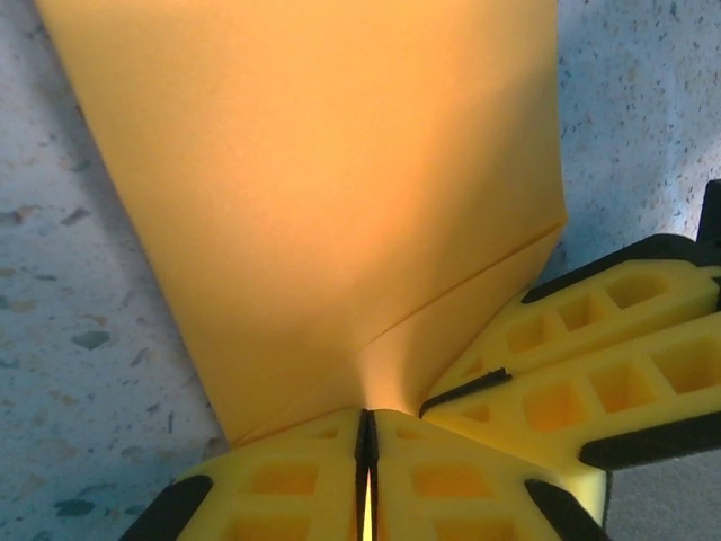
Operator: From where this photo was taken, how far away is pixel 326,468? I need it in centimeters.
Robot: 6.6
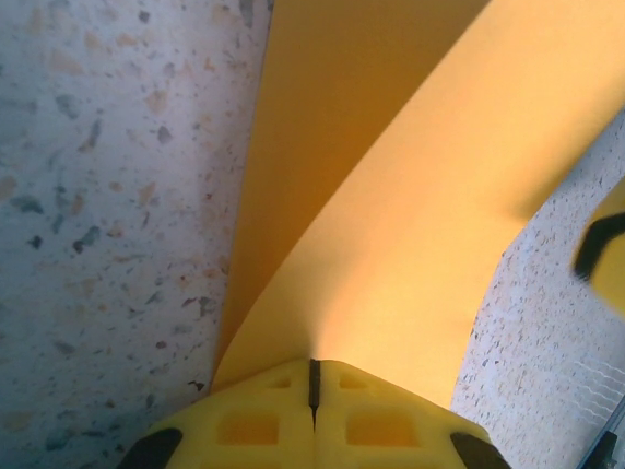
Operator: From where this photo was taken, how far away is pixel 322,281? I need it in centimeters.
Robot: 8.8
